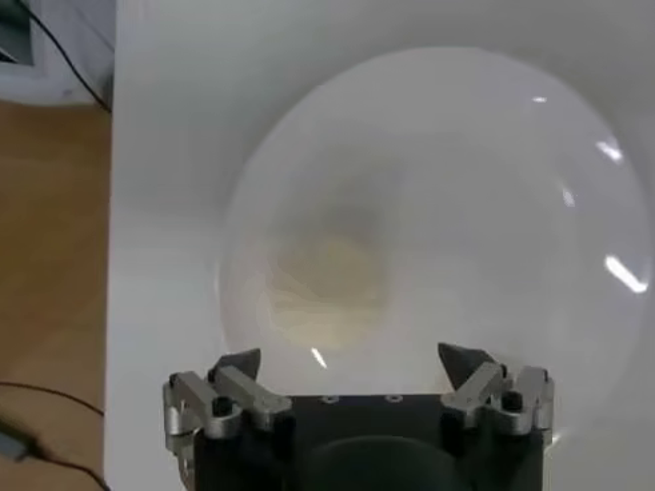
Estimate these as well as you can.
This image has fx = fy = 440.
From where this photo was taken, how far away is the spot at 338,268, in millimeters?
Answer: 316 mm
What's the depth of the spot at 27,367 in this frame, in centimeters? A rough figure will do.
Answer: 97 cm
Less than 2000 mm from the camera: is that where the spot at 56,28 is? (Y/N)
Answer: Y
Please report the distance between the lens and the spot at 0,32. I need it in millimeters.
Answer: 737 mm
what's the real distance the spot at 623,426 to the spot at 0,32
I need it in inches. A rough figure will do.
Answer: 40 in
